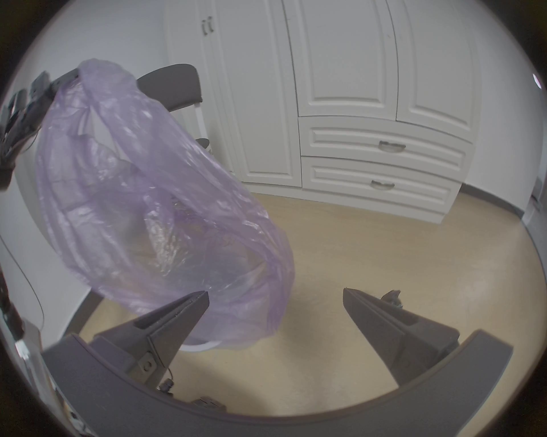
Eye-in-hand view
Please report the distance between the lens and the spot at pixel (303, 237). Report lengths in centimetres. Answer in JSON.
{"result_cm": 63}
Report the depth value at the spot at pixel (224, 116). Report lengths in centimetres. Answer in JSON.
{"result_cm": 69}
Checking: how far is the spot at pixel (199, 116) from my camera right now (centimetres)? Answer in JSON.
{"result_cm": 51}
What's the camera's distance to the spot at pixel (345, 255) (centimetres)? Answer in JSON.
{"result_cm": 52}
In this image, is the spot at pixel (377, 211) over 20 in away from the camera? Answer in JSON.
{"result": true}
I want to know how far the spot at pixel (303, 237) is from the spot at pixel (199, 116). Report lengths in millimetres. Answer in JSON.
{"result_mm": 692}
